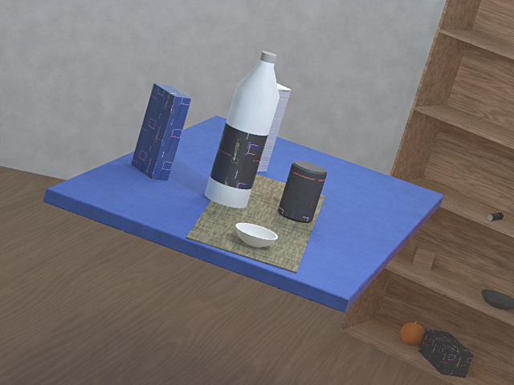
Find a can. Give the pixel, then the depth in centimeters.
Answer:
(302, 192), 333.9 centimeters

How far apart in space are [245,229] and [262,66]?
351mm

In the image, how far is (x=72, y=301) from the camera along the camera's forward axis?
4.557 meters

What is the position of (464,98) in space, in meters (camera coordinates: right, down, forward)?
(0.621, -0.282, 4.987)

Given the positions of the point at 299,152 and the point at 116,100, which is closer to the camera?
the point at 299,152

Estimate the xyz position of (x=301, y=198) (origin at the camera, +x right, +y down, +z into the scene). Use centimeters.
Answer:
(8.9, 1.2, 334.2)

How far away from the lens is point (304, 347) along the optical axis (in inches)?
186.89

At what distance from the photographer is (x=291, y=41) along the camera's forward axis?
5.736 metres

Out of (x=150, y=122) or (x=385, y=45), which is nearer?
(x=150, y=122)

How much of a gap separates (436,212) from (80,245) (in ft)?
3.552

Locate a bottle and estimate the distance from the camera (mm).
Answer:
(244, 135), 3281 mm

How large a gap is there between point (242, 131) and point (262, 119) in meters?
0.045

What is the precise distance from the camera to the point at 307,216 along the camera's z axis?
335.9 centimetres

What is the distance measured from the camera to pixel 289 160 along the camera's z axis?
3.878 m

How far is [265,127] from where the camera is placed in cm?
329.1

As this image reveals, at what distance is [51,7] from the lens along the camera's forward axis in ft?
18.060

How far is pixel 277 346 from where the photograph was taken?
468.6 centimetres

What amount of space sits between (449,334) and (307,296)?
2071 mm
